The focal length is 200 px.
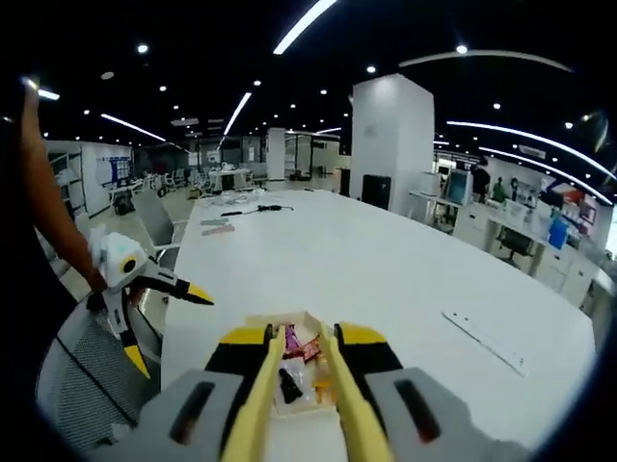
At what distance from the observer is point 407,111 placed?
229.6 cm

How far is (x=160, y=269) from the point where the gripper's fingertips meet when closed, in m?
0.275

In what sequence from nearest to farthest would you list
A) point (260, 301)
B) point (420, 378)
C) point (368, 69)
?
point (420, 378) < point (260, 301) < point (368, 69)

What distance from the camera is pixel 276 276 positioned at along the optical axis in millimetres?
531

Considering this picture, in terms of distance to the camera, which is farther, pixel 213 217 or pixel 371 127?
pixel 371 127

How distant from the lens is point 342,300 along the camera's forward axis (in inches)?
17.48

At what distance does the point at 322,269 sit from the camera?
1.872ft

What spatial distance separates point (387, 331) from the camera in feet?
1.144

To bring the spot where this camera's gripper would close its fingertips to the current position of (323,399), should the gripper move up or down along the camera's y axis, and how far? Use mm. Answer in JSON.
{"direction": "down", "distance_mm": 170}

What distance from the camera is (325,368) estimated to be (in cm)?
24.7

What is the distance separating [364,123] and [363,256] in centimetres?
304.1

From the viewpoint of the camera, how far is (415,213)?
2.959 m

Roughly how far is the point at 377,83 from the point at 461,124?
274.2 centimetres

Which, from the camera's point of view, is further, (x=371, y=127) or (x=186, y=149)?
(x=186, y=149)

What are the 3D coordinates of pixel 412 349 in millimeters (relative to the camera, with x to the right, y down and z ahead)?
(201, 212, 297)

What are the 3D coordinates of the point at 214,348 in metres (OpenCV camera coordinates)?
(-0.159, 0.199, 0.294)

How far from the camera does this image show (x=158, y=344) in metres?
0.276

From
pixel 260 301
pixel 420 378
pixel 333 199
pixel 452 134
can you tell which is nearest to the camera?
pixel 420 378

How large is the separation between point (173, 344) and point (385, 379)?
1.262 ft

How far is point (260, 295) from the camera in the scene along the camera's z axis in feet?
1.478

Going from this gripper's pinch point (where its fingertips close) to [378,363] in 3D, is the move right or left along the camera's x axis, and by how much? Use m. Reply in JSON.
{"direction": "right", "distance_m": 0.019}

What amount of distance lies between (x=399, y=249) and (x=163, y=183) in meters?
6.953

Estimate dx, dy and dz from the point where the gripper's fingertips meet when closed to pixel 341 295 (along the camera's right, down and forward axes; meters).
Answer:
(0.077, 0.086, 0.335)

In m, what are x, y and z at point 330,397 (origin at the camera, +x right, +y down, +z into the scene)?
(0.035, 0.221, 0.211)

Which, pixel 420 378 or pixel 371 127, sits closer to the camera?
pixel 420 378

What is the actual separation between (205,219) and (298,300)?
767mm

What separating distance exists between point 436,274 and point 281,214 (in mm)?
825
